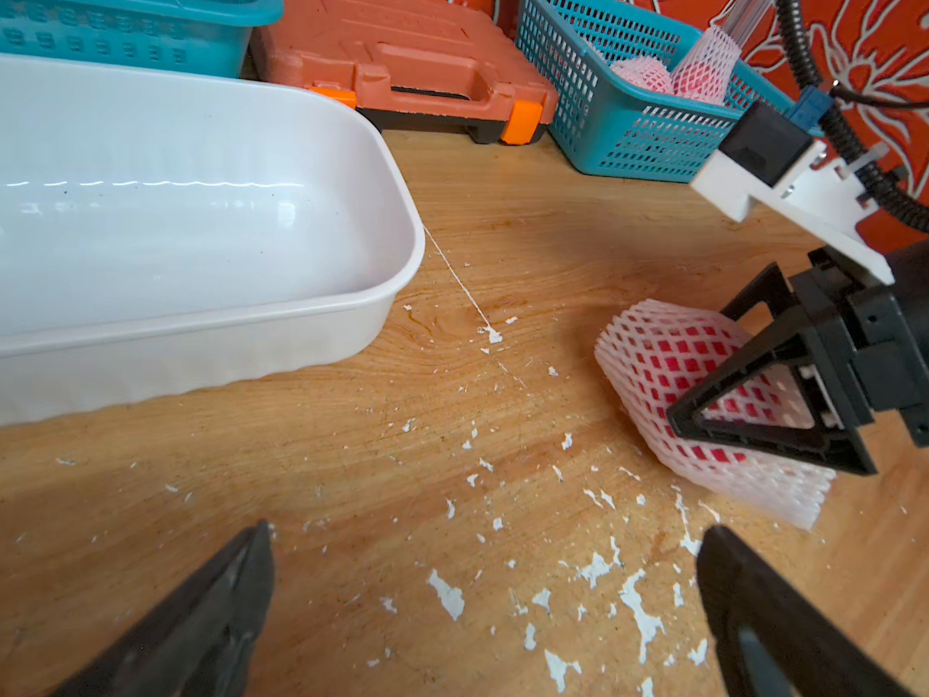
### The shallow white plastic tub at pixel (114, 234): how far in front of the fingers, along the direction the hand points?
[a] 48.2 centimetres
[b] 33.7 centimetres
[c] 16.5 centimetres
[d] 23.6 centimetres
[c] 16.5 centimetres

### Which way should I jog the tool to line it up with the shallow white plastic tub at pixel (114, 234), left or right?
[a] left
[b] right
[a] left

